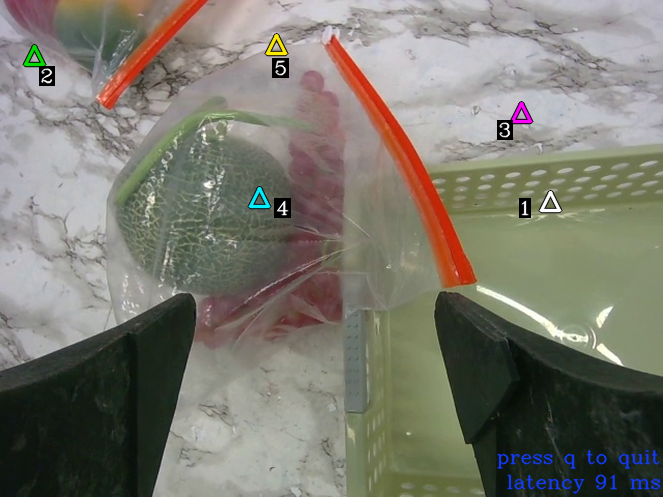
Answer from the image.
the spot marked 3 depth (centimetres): 32.5
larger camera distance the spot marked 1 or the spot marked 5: spot marked 5
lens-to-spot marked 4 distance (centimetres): 22.1
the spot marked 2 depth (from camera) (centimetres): 45.7
